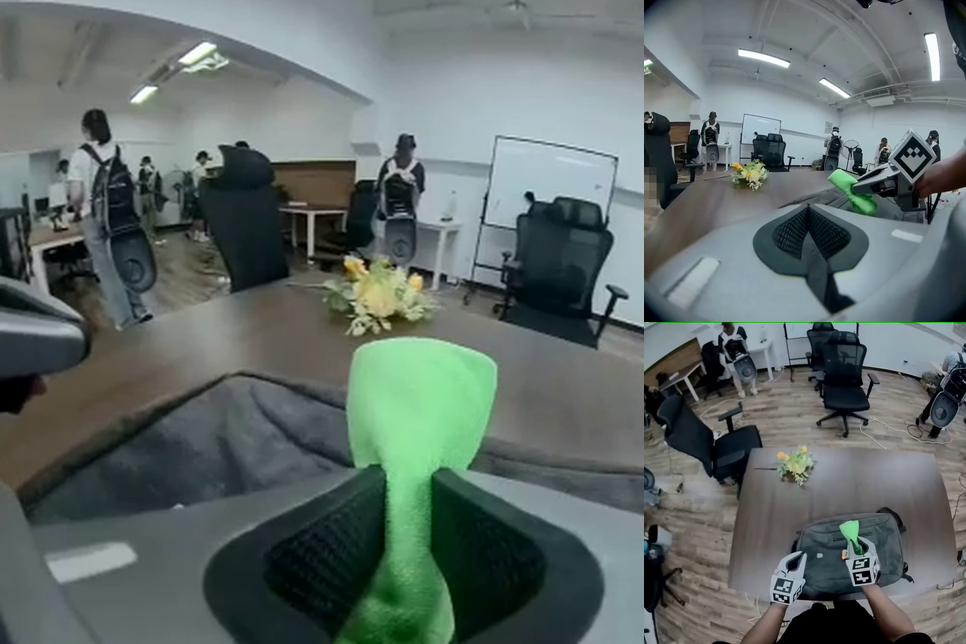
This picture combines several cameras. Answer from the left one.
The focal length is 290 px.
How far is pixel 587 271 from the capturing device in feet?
3.873

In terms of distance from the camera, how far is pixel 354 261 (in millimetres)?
589

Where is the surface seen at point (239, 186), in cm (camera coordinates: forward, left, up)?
(121.4, 37.0, 56.1)

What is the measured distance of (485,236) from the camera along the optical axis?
2.625m

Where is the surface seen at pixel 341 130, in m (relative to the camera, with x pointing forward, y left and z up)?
(3.558, -0.132, 2.547)

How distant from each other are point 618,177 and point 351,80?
2.865 metres

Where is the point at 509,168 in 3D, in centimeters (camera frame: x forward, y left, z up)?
(215.9, -166.0, 147.8)

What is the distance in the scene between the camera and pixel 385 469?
98mm

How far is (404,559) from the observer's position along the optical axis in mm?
88

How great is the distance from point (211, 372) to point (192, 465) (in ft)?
0.626

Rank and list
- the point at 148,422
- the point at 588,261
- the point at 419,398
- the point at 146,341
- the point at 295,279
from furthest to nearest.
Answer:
the point at 588,261, the point at 295,279, the point at 146,341, the point at 148,422, the point at 419,398

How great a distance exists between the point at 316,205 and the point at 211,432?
160.04 inches

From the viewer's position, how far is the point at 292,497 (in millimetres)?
76

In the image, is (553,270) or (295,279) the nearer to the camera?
(295,279)

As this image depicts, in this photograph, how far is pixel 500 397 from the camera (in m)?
0.308

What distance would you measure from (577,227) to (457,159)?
195.5 cm

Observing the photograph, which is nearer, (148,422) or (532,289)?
(148,422)

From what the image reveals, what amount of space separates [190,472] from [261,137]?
210.18 inches

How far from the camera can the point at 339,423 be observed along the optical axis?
221mm

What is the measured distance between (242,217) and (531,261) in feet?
5.117

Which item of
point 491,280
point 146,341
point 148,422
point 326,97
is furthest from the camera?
point 326,97

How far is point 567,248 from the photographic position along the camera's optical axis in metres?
1.248

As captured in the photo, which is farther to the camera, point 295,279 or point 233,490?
point 295,279
